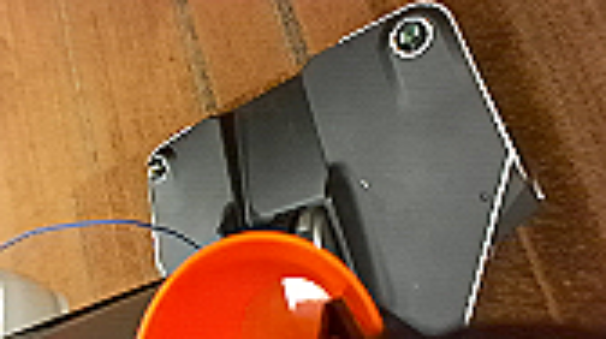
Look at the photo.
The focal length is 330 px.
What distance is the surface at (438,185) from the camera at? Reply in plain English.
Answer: Looks like 418 mm.
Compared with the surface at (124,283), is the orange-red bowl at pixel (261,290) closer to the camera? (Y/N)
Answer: Y
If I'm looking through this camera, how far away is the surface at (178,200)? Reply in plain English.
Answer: Somewhere near 641 mm.
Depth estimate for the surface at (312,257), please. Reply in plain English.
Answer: The camera is 149 mm from the surface at (312,257).
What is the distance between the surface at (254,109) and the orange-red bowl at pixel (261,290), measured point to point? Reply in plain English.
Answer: About 494 mm.
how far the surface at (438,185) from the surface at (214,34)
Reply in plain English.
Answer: About 803 mm, straight-line.
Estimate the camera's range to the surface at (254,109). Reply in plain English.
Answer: Its depth is about 628 mm.
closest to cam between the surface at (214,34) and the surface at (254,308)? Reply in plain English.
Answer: The surface at (254,308), by the look of it.
